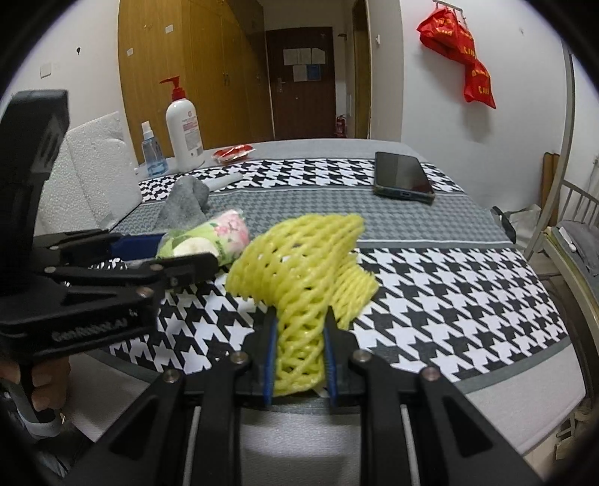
**Say whether the spot at pixel 336,133 is located less than 6.1 metres from the camera that shot this. True or false?**
True

**Depth estimate for the spot at pixel 312,131, please. I need it in metres. No need to be exact.**
3.47 metres

**how far is the spot at pixel 336,133 from the spot at pixel 356,199 in real life
I need it in metres. No need to be exact.**
3.65 metres

**Depth reading at the spot at pixel 356,199 (metres)? No need to be exact.**
0.25 metres

**I want to know how far the spot at pixel 355,251 is from the camera. I need it in metres. No need to be exact.**
0.18 metres

